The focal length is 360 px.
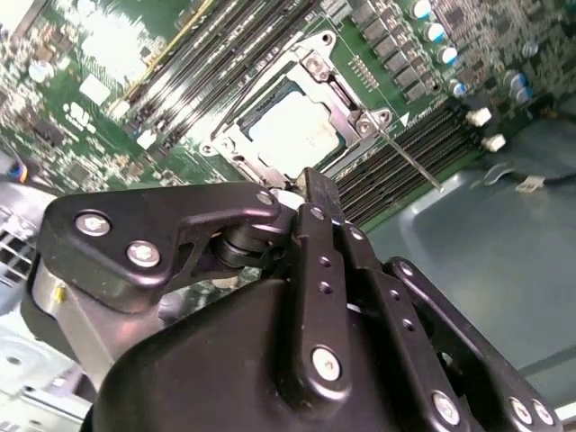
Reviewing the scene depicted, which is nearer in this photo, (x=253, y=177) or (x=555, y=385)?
(x=555, y=385)

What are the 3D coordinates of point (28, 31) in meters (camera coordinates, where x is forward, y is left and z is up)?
(0.185, 0.135, 0.096)

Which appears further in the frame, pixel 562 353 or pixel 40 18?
pixel 40 18

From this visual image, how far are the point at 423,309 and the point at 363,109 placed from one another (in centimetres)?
13.3

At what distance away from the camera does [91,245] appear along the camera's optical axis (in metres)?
0.066

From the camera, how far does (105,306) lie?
0.069m

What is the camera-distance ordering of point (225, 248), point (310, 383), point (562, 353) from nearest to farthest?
point (310, 383) → point (225, 248) → point (562, 353)

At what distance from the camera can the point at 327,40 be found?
0.625ft

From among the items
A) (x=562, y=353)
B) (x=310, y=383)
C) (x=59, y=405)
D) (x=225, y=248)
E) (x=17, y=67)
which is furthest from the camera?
(x=59, y=405)

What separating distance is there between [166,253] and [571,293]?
15.8 centimetres

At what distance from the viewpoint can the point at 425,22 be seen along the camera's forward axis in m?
0.185

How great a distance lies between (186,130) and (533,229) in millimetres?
194

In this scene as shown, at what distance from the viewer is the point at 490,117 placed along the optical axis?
0.665 feet

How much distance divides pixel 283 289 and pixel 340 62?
153 mm

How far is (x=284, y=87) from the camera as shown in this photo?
0.199m

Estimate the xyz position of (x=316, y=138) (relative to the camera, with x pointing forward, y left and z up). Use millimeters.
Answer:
(211, -18, 45)

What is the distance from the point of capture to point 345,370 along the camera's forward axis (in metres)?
0.063

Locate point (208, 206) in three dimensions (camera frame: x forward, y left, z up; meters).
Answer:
(0.095, 0.021, 0.002)

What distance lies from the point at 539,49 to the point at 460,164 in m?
0.073

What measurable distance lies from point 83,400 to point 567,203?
1.000ft

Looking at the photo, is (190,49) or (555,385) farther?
(190,49)

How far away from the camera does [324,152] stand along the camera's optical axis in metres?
0.217

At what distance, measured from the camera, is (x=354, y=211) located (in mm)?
245
